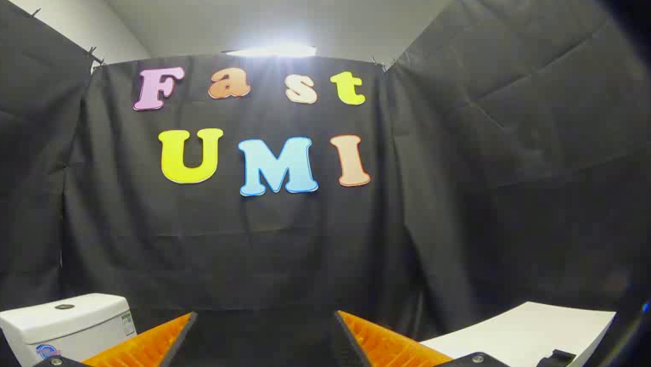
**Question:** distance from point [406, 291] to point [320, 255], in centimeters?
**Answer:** around 42.4 centimeters

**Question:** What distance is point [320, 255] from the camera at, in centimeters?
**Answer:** around 112.2 centimeters

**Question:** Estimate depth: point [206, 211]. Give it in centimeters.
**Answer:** around 108.0 centimeters

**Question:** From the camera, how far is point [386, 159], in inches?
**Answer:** around 53.0 inches

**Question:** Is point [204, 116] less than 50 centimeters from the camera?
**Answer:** no

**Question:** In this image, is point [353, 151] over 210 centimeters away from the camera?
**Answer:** no

